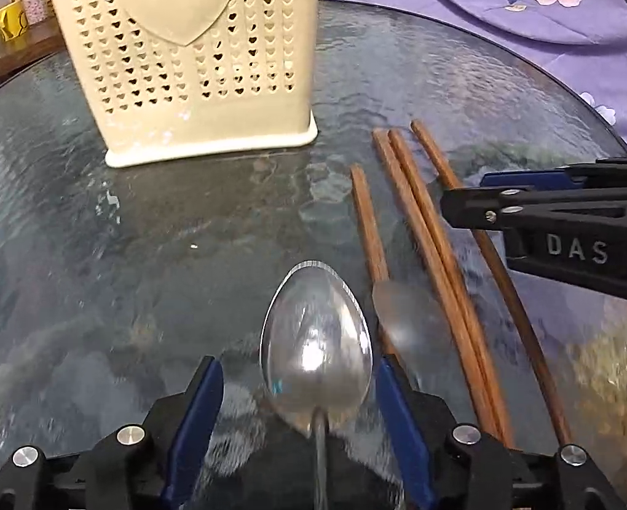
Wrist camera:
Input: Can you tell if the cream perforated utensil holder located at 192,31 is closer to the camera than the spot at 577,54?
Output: Yep.
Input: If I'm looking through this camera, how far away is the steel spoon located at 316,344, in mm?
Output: 117 millimetres.
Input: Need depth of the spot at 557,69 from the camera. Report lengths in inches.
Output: 21.1 inches.
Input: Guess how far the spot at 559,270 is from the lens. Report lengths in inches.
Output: 3.3 inches.
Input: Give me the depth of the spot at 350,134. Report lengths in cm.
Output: 23.0 centimetres.
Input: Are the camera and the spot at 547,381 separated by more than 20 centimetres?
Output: Nope.
